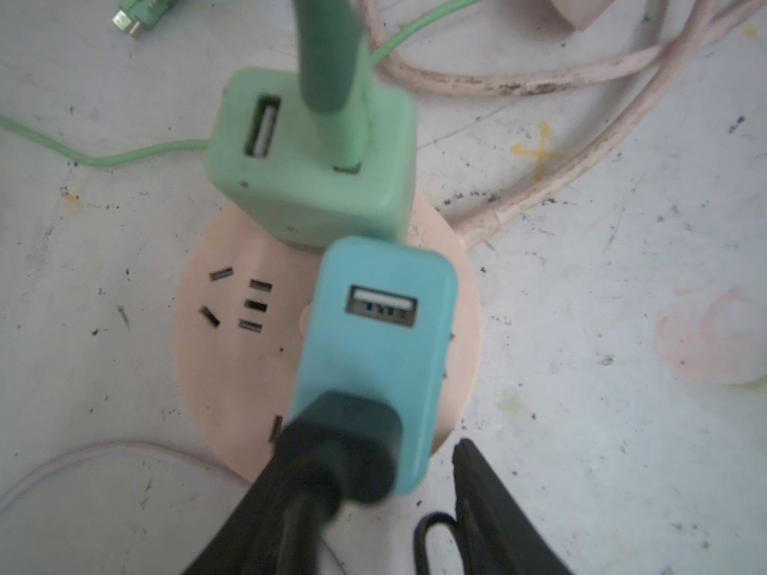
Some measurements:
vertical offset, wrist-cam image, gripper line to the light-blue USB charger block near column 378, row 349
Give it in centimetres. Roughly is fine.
up: 5
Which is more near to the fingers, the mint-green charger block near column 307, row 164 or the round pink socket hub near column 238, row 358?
round pink socket hub
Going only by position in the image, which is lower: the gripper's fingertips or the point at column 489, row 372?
the gripper's fingertips
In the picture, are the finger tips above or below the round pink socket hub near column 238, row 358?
below
